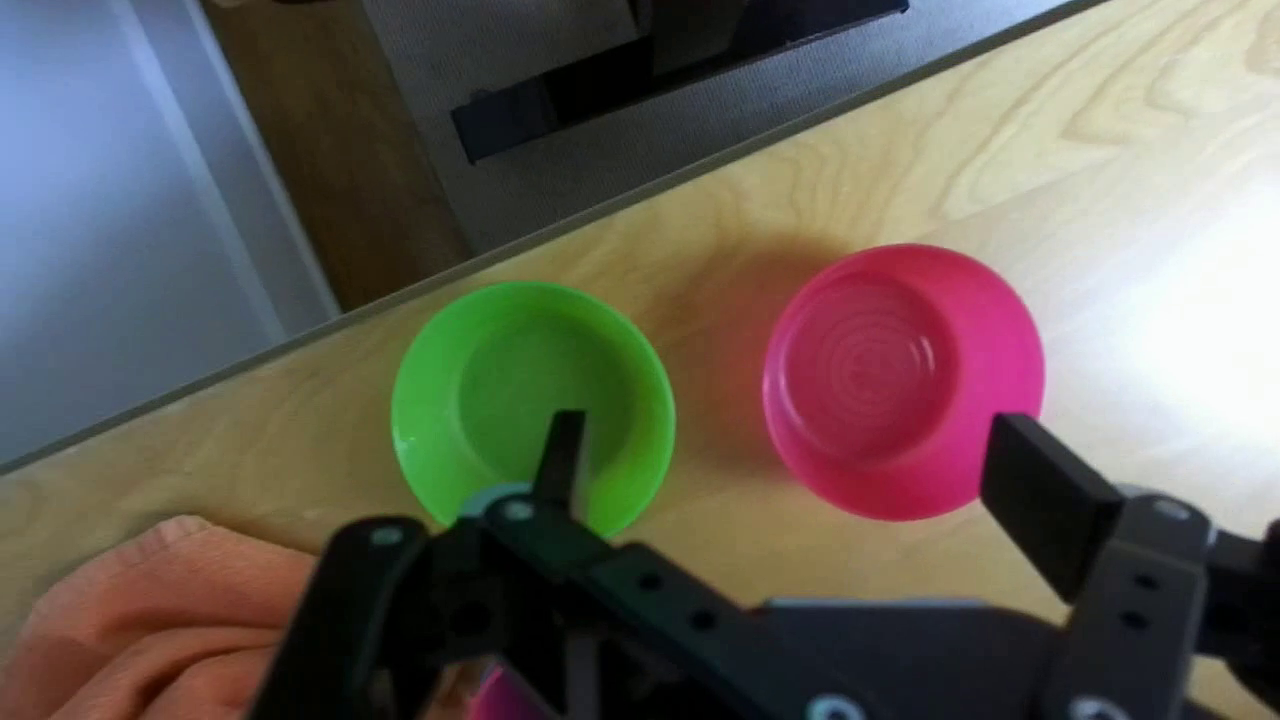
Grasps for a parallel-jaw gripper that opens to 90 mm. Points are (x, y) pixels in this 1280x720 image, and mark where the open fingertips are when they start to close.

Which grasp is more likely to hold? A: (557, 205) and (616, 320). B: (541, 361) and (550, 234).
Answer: B

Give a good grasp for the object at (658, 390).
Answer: [[563, 355], [573, 256]]

